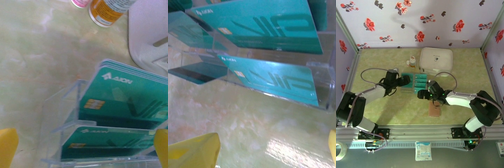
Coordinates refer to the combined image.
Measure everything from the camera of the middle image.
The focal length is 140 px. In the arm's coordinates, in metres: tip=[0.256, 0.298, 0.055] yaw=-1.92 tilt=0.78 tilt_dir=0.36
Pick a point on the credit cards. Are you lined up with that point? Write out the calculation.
Credit cards: pixel (270, 78)
Spot straight below the gripper: (298, 127)
Gap right in the picture ~ -0.008 m
Gap up in the picture ~ 0.043 m
Picture right, in the arm's axes = (cos(yaw), sin(yaw)) = (cos(-1.92), sin(-1.92)) = (-0.342, -0.940)
Picture up, in the arm's axes = (-sin(yaw), cos(yaw)) = (0.940, -0.342)
Move = gap right * picture right + gap up * picture up = -0.008 * (-0.342, -0.940) + 0.043 * (0.940, -0.342) = (0.043, -0.007) m
Goal = tip + move = (0.256, 0.298) + (0.043, -0.007) = (0.299, 0.291) m
Distance to move = sqrt(0.043**2 + (-0.007)**2) = 0.044 m
Lined up (within 0.02 m)? 0.044 >= 0.02, so no
